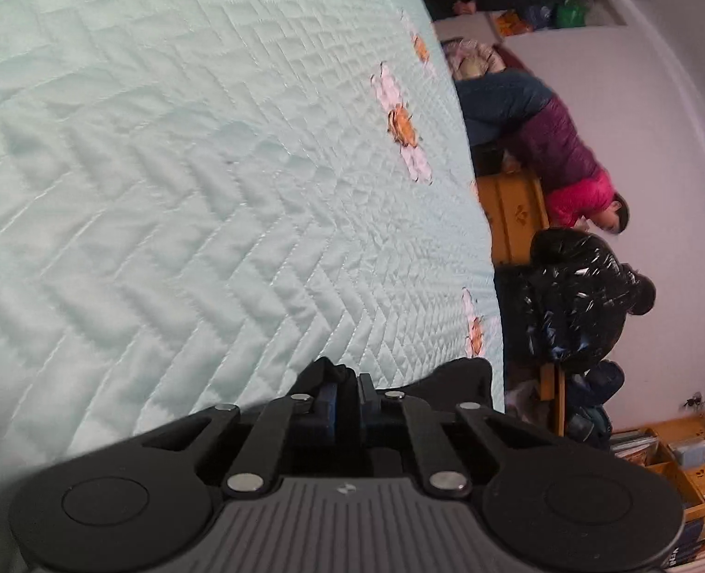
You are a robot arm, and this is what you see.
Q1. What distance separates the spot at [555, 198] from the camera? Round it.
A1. Its depth is about 119 cm.

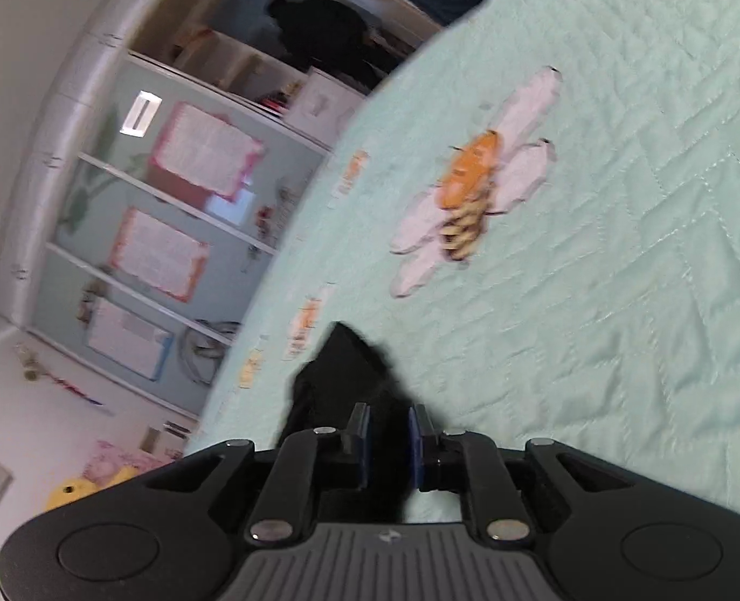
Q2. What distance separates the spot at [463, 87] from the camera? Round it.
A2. Its depth is about 40 cm.

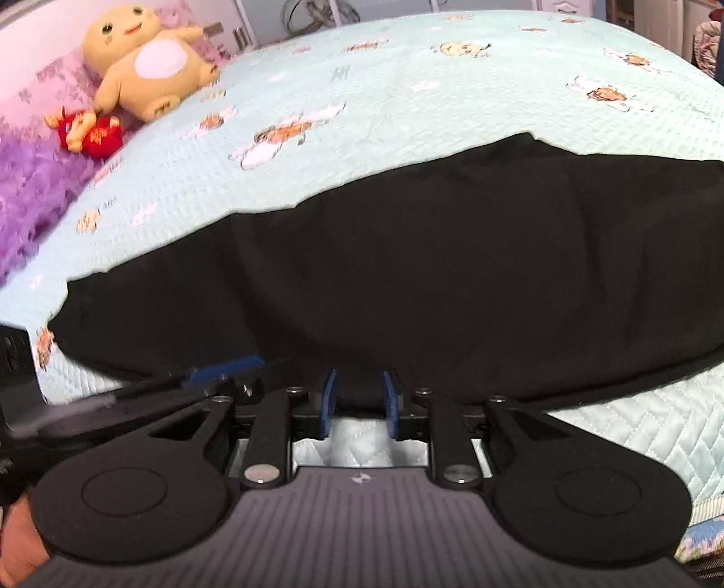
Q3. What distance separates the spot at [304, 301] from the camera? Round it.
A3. Its depth is about 25 cm.

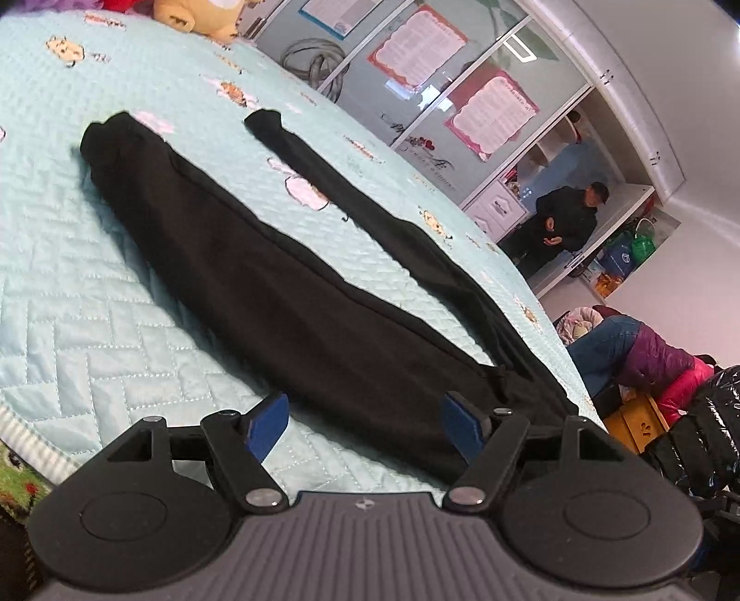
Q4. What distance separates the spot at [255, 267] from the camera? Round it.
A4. Its depth is about 23 cm.

